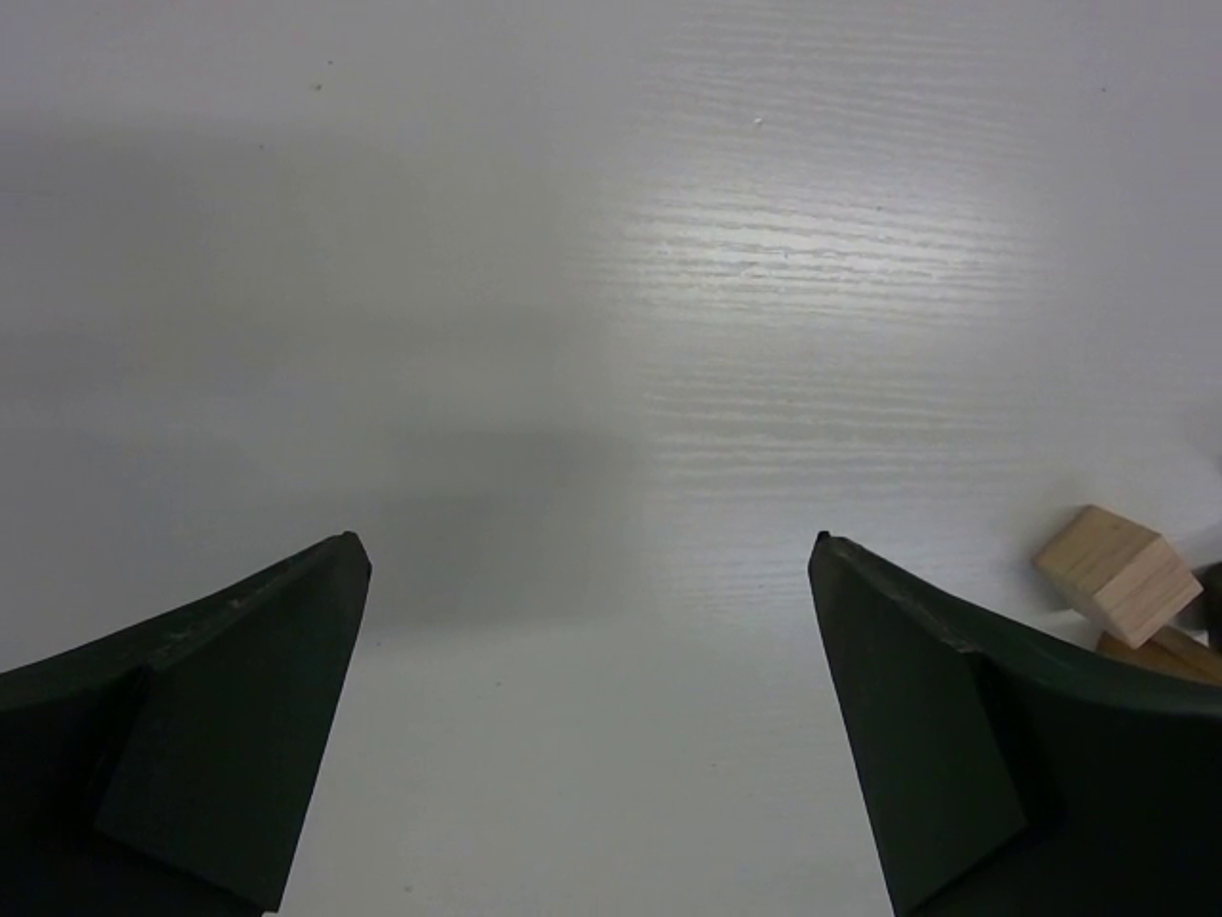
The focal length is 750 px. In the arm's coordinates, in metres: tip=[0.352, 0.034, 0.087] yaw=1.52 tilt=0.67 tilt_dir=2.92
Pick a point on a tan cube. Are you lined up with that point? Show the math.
Tan cube: at (1114, 568)
Where the gripper would land if it went straight down: (559, 466)
Gap right in the image ~ 0.177 m
Gap up in the image ~ -0.036 m
Image right, in the arm's axes = (cos(yaw), sin(yaw)) = (cos(1.52), sin(1.52)) = (0.051, 0.999)
Image up, in the arm's axes = (-sin(yaw), cos(yaw)) = (-0.999, 0.051)
Move = gap right * image right + gap up * image up = 0.177 * (0.051, 0.999) + (-0.036) * (-0.999, 0.051) = (0.045, 0.175) m
New position = tip + move = (0.352, 0.034) + (0.045, 0.175) = (0.397, 0.209) m
Length of the move = sqrt(0.045**2 + 0.175**2) = 0.181 m
Lined up (within 0.02 m)? 0.181 >= 0.02, so no
